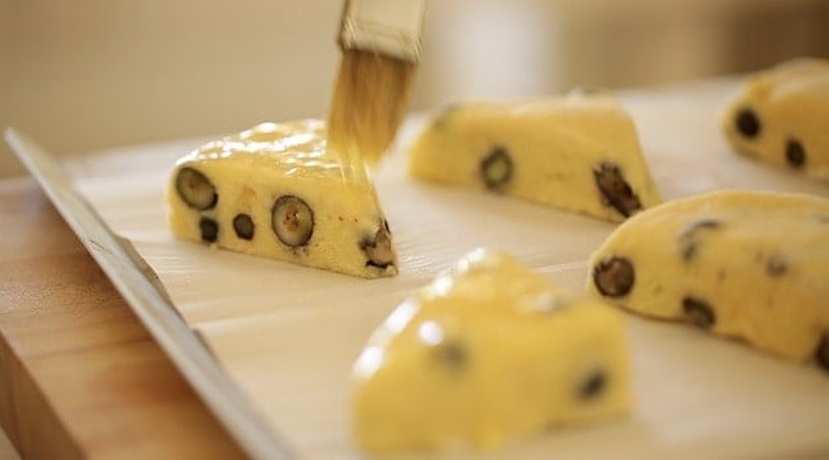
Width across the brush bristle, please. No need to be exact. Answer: 2 cm.
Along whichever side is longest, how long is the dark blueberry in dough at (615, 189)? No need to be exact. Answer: 2 cm.
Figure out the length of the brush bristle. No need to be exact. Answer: 3 cm.
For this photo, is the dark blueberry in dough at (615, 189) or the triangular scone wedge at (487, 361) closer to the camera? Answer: The triangular scone wedge.
